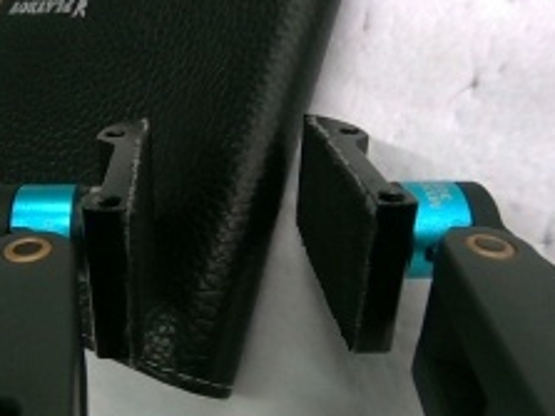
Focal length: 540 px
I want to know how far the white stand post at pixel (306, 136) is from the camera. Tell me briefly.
I don't see the white stand post anywhere in the frame.

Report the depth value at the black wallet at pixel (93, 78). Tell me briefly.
About 12.9 centimeters from the camera.

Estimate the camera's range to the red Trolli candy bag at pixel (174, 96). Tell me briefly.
The camera can't see the red Trolli candy bag from here.

